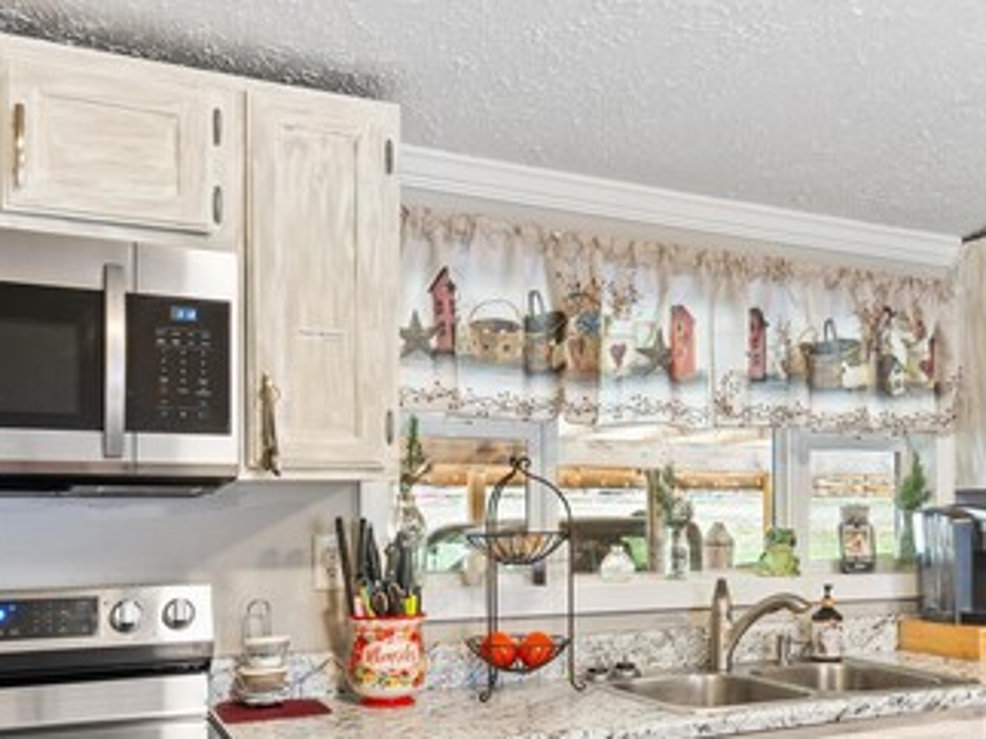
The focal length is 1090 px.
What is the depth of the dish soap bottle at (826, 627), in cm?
300.4
